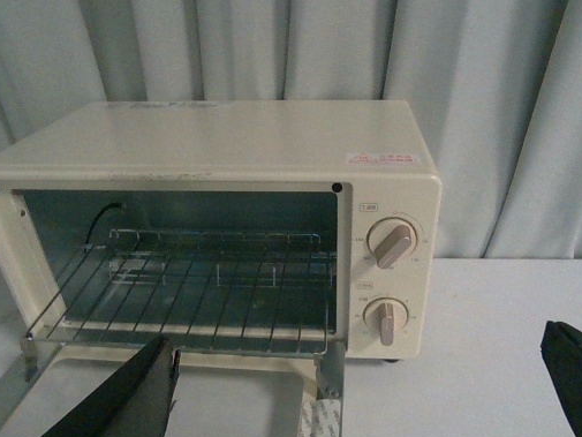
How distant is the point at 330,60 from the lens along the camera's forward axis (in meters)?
0.472

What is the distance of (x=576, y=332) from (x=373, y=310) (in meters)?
0.289

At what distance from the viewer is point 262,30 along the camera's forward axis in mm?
458

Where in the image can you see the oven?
(221, 138)

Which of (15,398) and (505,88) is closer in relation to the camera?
(15,398)

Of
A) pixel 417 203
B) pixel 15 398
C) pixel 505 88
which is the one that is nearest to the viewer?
pixel 417 203

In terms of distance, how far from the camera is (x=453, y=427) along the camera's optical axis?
1.227 ft

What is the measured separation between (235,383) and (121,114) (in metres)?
0.287

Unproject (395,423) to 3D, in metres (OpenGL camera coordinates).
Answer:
(0.089, -0.174, -0.379)

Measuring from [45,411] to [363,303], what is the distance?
0.294 meters

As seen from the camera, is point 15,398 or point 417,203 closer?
point 417,203

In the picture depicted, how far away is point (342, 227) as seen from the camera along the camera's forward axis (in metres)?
0.340

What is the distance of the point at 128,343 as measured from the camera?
1.383 ft

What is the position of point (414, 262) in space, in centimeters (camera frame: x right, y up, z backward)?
(9.4, -3.4, -34.7)

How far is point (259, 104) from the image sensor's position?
1.589ft

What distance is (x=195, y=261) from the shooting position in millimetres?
526

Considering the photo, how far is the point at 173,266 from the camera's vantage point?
524mm

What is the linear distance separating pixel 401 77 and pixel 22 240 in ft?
1.253
